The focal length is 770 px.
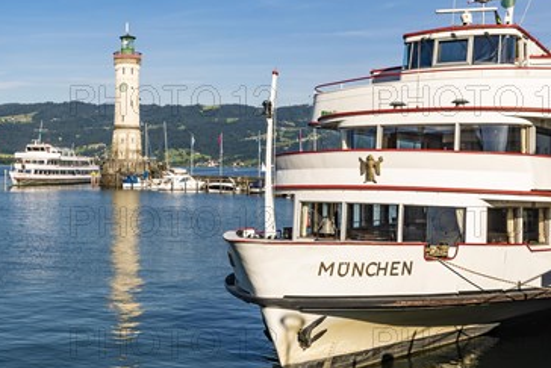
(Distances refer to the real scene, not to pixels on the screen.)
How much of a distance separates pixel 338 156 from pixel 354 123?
196cm

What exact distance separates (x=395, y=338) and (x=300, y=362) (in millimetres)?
2726

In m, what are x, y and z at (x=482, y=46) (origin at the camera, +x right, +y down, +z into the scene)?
(5.46, -3.66, 20.58)

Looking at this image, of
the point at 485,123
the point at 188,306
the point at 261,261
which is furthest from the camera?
the point at 188,306

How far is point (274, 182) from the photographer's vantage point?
786 inches

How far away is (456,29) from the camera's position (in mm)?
20712

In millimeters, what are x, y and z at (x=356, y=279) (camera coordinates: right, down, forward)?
(1660, 1962, 16113)

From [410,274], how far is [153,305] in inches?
542

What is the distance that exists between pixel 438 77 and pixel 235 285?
751 cm

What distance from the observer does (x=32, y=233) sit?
53934 mm

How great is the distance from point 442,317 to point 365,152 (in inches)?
165

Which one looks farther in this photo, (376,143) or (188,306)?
(188,306)

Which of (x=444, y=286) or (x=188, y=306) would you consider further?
(x=188, y=306)

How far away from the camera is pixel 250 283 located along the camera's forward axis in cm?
1617

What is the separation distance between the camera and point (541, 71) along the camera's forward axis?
19.5 metres

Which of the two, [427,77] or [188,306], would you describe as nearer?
[427,77]

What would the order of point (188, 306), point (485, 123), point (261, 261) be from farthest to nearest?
point (188, 306) → point (485, 123) → point (261, 261)

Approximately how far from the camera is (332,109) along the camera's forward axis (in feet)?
67.9

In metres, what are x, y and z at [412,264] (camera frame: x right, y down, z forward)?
(2.90, 1.70, 16.66)

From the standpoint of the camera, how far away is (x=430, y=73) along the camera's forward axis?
20.3 metres

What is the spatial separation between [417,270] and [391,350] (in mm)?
2618

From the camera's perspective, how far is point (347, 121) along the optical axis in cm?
2015

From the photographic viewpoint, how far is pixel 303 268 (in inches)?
623
